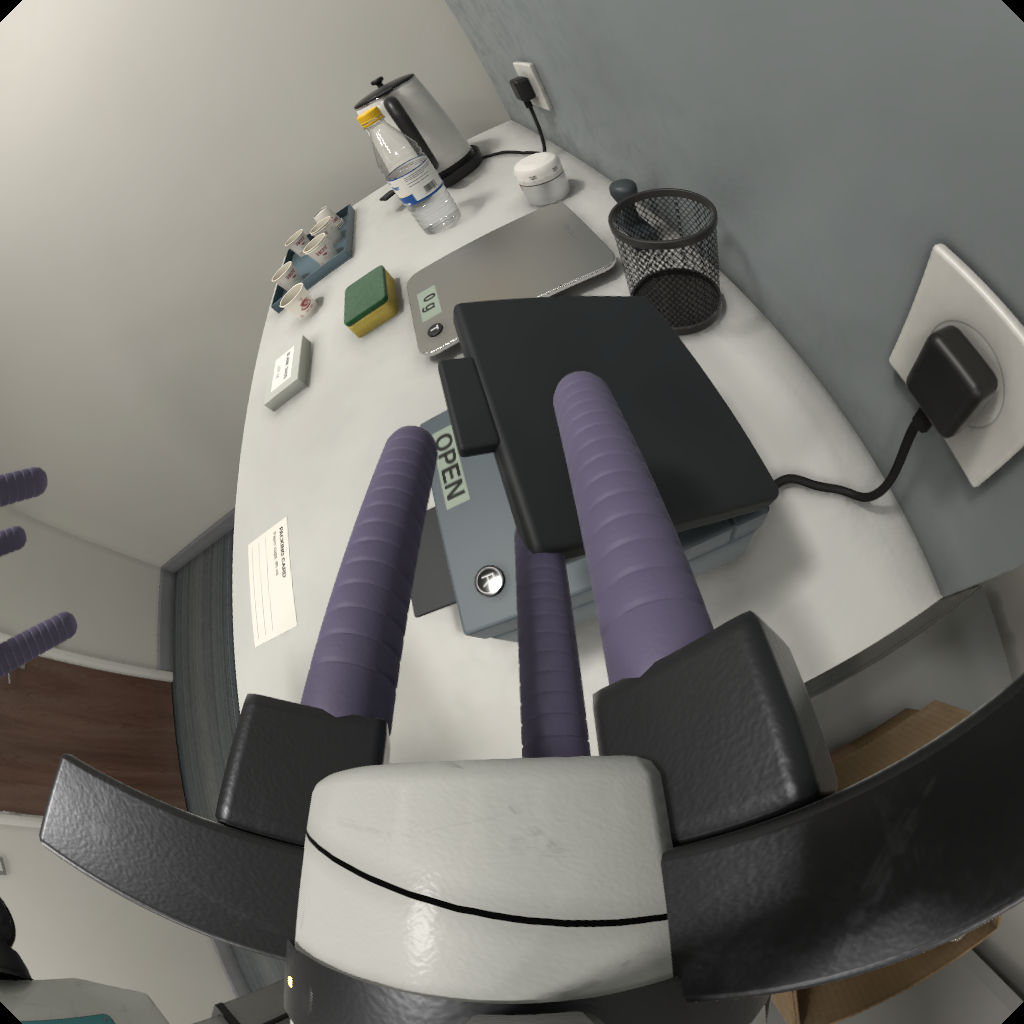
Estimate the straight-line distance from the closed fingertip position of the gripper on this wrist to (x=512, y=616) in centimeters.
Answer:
9.3

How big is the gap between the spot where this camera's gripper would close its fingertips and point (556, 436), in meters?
0.026

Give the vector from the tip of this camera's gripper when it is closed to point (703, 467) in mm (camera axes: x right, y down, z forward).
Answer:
(77, 2, 17)

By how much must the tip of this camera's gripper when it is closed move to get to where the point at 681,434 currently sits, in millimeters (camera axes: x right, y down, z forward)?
(70, -12, 25)

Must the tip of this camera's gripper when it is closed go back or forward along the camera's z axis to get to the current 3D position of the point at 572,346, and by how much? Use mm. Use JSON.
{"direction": "forward", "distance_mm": 45}

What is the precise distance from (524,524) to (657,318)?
0.148 meters

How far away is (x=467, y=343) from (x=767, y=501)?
0.484ft

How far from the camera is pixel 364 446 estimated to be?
1.346 feet

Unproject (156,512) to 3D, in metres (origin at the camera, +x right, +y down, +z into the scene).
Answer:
(-1.767, 0.002, 1.608)

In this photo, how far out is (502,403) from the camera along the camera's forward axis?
0.162 metres

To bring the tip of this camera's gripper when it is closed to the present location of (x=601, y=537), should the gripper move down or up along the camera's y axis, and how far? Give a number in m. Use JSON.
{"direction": "down", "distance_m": 0.024}

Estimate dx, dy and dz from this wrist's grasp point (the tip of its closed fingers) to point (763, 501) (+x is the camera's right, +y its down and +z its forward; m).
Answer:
(0.105, 0.015, 0.016)

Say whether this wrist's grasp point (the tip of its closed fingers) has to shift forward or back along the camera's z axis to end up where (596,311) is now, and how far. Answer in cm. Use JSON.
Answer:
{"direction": "forward", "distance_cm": 6.2}

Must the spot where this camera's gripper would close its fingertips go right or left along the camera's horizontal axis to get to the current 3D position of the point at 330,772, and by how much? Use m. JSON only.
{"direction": "left", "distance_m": 0.026}

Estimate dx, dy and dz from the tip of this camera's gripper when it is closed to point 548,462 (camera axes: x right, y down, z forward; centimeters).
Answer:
(1.4, 0.2, 1.1)

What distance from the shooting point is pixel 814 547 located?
22.5 centimetres

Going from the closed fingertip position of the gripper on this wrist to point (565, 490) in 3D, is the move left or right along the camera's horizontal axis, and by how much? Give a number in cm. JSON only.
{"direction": "right", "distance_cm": 1.9}

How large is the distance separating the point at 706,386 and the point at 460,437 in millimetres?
119

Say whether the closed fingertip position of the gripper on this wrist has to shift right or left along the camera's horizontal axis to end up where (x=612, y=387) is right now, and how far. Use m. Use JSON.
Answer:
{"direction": "right", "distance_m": 0.044}

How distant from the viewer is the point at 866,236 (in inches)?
5.15
